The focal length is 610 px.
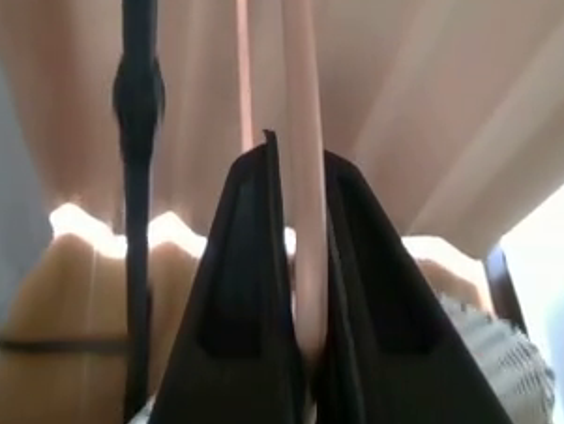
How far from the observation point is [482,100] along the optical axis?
845mm

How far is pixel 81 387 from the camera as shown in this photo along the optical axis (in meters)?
0.98

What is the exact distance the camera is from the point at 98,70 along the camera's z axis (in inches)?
31.00

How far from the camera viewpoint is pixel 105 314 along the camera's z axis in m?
1.04

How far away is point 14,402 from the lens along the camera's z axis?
37.47 inches

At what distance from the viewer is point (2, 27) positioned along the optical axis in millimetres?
715
